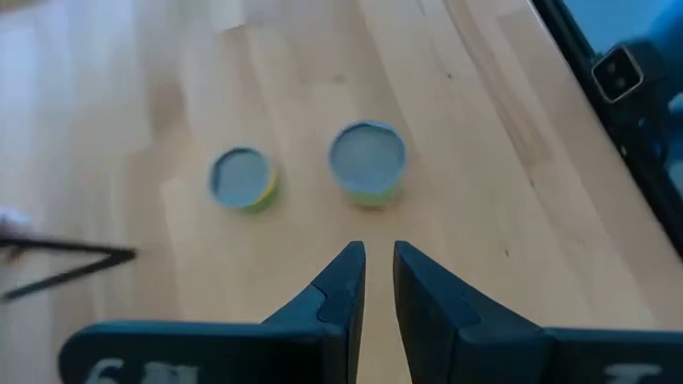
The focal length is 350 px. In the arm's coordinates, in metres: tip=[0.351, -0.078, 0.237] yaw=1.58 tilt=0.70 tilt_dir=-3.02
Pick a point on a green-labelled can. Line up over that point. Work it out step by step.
Green-labelled can: pixel (366, 159)
Going straight down, the gripper lands at: (379, 300)
Gap right in the image ≈ -0.006 m
Gap up in the image ≈ 0.107 m
Image right, in the arm's axes = (cos(yaw), sin(yaw)) = (cos(1.58), sin(1.58)) = (-0.009, 1.000)
Image up, in the arm's axes = (-sin(yaw), cos(yaw)) = (-1.000, -0.009)
Move = gap right * image right + gap up * image up = -0.006 * (-0.009, 1.000) + 0.107 * (-1.000, -0.009) = (-0.107, -0.007) m
New position = tip + move = (0.351, -0.078) + (-0.107, -0.007) = (0.244, -0.085) m
Length of the move = sqrt((-0.107)^2 + (-0.007)^2) = 0.107 m
Lined up already (within 0.02 m)? 0.107 >= 0.02, so no
